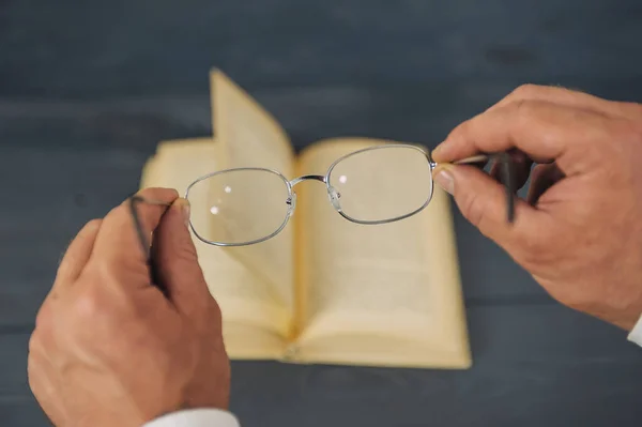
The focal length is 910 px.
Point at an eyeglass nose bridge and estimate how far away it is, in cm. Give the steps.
Position in the image: (322, 180)
Edges: (290, 182), (340, 196)
Span in the image = sqrt((340 - 290)^2 + (196 - 182)^2) = 52 px
Real span: about 3.0 cm
Distance from the camera = focal length * real span / span in the image = 910 * 3.0 / 52 = 52.5 cm
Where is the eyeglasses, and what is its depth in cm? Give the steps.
Position in the image: (346, 189)
Edges: (134, 218), (509, 167)
Span in the image = sqrt((509 - 134)^2 + (218 - 167)^2) = 378 px
Real span: about 22.2 cm
Distance from the camera = focal length * real span / span in the image = 910 * 22.2 / 378 = 53.4 cm
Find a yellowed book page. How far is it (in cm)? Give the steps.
Position in the image: (261, 187)
Edges: (220, 72), (289, 311)
Span in the image = sqrt((289 - 220)^2 + (311 - 72)^2) = 249 px
Real span: about 14.8 cm
Distance from the camera = focal length * real span / span in the image = 910 * 14.8 / 249 = 54.1 cm
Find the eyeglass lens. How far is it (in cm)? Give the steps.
Position in the image: (382, 183)
Edges: (332, 188), (431, 176)
Span in the image = sqrt((431 - 332)^2 + (188 - 176)^2) = 100 px
Real span: about 6.3 cm
Distance from the camera = focal length * real span / span in the image = 910 * 6.3 / 100 = 57.3 cm
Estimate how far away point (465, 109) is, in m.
0.641
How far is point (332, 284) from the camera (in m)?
0.560
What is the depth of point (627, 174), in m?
0.425
